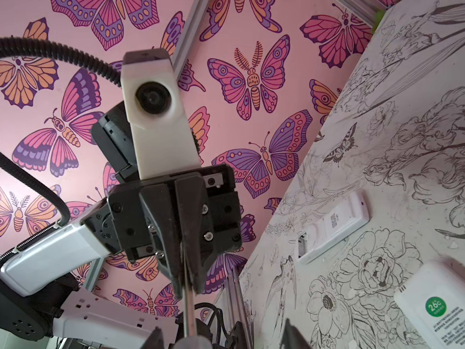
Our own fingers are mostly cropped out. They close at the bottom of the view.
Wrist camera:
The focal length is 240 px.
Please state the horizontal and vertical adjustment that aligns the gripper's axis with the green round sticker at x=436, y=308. Right by 18 cm, down by 8 cm
